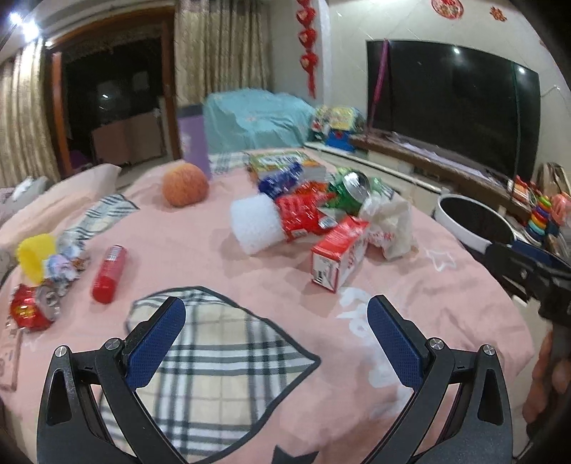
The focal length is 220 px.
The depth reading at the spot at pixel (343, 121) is 146 cm.
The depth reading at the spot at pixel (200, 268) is 26 cm.
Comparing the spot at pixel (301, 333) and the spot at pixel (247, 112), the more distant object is the spot at pixel (247, 112).
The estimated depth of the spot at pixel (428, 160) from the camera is 95 cm.
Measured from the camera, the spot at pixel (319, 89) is 166 cm away.
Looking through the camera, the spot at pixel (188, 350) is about 17 cm away.
